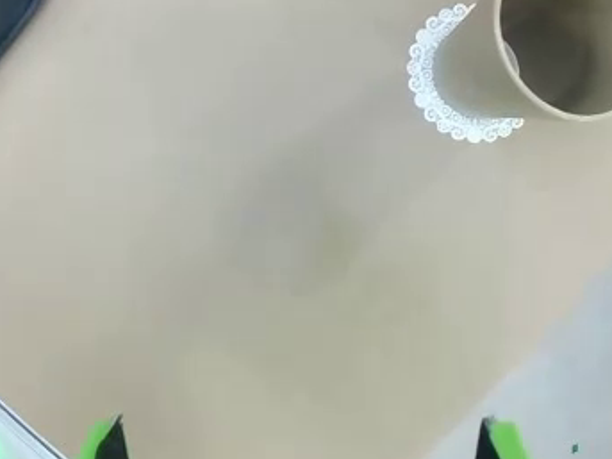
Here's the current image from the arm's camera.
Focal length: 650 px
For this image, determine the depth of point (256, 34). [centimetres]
42.7 cm.
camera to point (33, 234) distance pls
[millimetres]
433 mm.
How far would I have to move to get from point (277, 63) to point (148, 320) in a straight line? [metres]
0.202 m.
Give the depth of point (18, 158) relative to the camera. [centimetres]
42.6 cm.
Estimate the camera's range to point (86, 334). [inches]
17.5 in.
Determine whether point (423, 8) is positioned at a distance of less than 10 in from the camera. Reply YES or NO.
NO.
